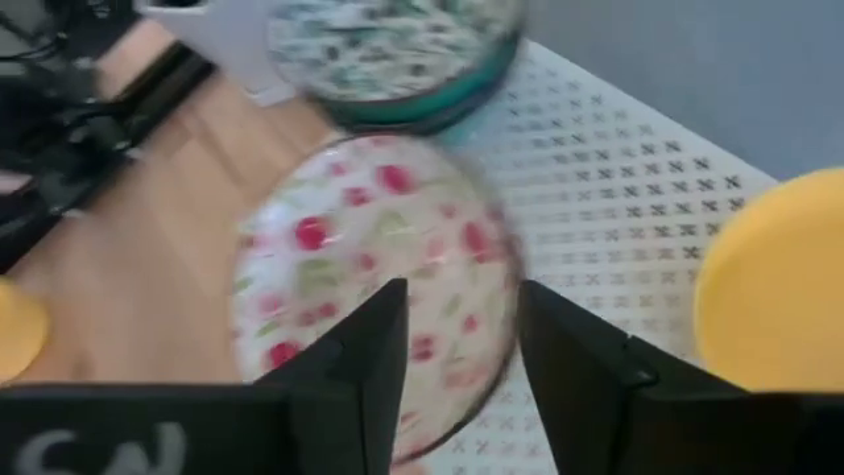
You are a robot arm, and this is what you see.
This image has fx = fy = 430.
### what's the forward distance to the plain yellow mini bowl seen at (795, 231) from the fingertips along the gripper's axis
Looking down the gripper's axis, the fingertips are behind the plain yellow mini bowl seen at (795, 231) by 0.096 m.

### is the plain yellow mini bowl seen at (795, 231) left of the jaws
no

